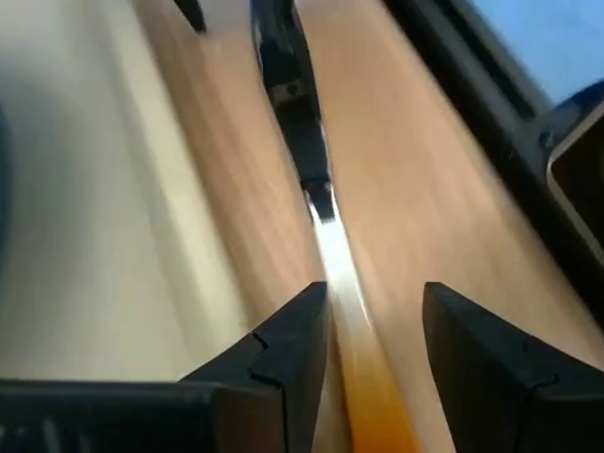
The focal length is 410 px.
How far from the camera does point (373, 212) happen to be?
139 mm

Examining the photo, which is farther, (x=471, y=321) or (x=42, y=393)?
(x=471, y=321)

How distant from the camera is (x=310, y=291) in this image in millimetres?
97

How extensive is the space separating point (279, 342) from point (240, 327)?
0.059 m

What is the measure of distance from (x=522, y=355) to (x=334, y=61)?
0.428 feet

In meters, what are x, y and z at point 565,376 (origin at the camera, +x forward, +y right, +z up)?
(0.056, 0.038, -0.022)

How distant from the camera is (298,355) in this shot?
0.068 metres

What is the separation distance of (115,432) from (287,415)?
0.030 meters

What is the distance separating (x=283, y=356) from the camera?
0.066m

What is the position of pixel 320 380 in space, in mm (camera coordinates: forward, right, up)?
(92, 4, -35)

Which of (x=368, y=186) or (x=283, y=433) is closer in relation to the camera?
(x=283, y=433)

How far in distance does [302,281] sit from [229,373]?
0.234 ft

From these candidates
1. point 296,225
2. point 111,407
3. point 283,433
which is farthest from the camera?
point 296,225

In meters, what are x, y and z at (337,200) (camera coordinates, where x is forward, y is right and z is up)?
(0.141, 0.013, 0.009)

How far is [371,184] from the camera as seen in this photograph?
0.142 m

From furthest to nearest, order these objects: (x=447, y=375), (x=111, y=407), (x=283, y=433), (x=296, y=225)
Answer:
1. (x=296, y=225)
2. (x=447, y=375)
3. (x=283, y=433)
4. (x=111, y=407)

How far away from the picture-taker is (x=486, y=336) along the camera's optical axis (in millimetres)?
71

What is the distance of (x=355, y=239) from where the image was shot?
136 mm

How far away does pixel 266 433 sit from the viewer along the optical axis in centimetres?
5.1

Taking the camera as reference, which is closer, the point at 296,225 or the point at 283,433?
the point at 283,433

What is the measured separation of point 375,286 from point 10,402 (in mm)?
105

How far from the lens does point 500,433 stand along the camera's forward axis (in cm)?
6.3

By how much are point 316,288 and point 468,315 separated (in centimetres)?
3.6
